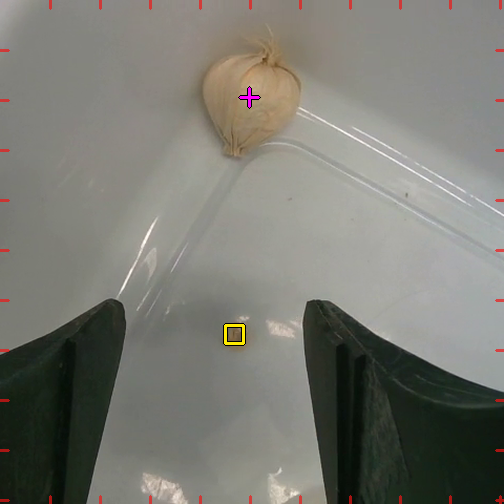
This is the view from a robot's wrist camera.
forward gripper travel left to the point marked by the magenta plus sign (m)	0.115
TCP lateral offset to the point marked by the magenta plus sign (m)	right by 0.016
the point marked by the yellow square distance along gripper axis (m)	0.038
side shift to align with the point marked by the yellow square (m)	right by 0.007
